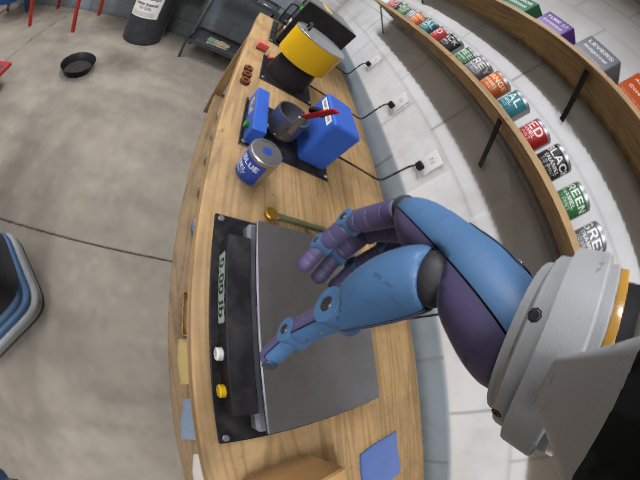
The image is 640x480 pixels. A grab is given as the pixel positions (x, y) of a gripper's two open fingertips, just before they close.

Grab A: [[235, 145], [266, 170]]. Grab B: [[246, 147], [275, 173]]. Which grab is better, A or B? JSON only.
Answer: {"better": "B", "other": "finger_hits_object"}

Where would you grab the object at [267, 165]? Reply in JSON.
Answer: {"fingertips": [[244, 147], [275, 173]]}

